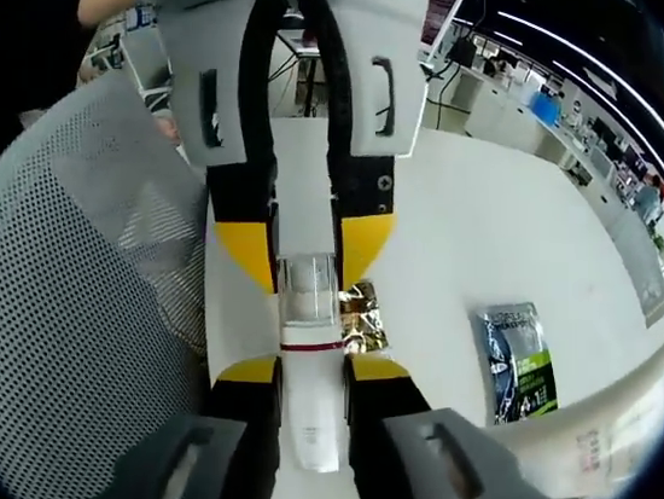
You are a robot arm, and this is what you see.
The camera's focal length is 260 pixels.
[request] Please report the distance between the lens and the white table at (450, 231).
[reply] 11.0 inches
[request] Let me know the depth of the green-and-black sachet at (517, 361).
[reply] 7.3 inches
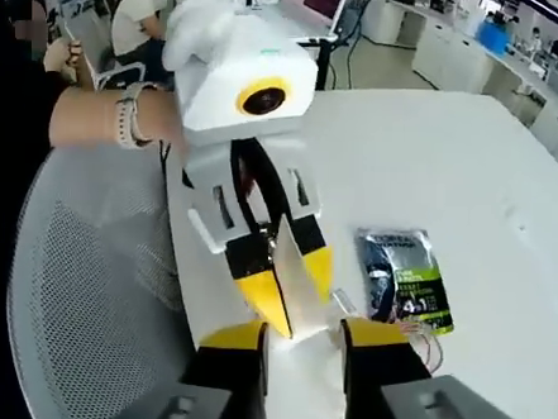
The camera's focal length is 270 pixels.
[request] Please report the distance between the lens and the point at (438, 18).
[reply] 77.4 inches
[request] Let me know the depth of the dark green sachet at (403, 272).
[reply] 12.3 inches
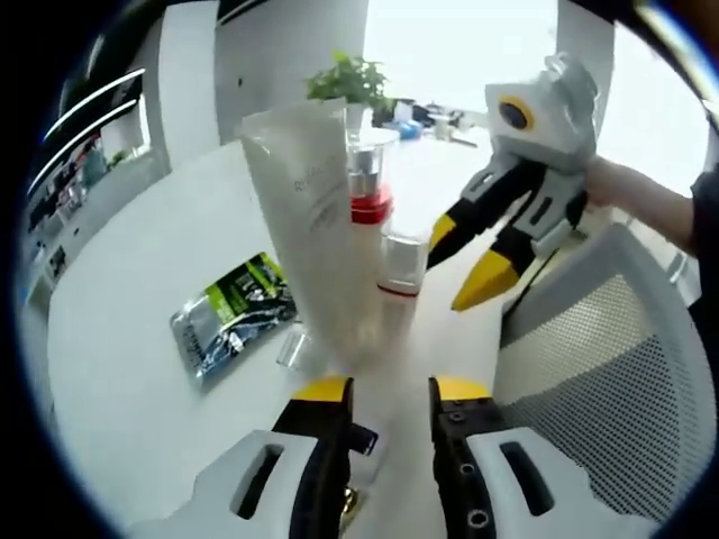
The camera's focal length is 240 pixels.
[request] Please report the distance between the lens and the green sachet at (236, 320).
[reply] 8.2 inches
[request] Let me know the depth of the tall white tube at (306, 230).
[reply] 3.2 inches
